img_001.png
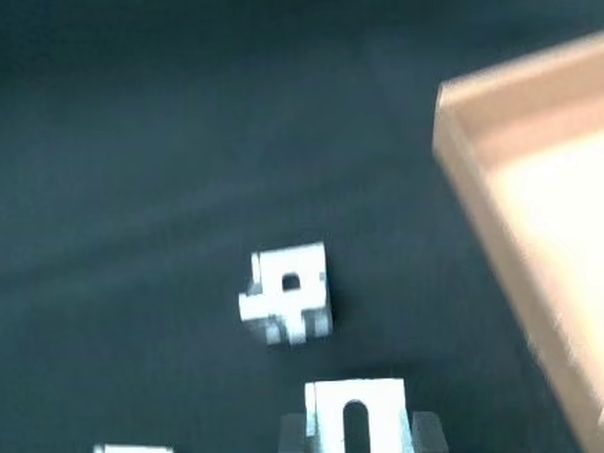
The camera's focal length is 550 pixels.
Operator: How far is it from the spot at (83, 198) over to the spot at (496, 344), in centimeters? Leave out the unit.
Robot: 22.5
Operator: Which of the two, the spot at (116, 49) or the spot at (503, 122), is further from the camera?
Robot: spot at (116, 49)
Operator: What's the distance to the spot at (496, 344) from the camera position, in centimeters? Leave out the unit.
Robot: 23.6
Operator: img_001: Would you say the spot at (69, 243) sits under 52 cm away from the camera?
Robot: Yes.
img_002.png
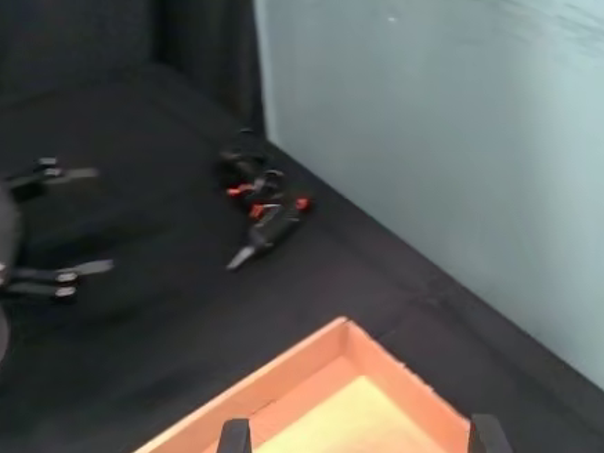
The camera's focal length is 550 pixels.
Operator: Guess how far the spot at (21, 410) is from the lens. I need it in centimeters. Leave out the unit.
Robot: 37.6
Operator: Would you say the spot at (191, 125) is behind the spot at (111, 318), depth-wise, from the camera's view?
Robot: Yes.
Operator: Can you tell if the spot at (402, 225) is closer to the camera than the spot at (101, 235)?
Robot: No.
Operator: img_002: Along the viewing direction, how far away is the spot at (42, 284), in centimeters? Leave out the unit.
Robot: 34.4
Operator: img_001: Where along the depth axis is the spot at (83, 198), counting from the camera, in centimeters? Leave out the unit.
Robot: 30.0
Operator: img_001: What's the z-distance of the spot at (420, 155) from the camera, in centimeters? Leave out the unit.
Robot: 28.4
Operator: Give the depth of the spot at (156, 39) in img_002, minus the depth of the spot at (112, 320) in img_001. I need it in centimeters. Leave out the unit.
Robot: 61.3
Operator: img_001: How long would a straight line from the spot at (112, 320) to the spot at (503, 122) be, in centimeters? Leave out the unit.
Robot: 22.0
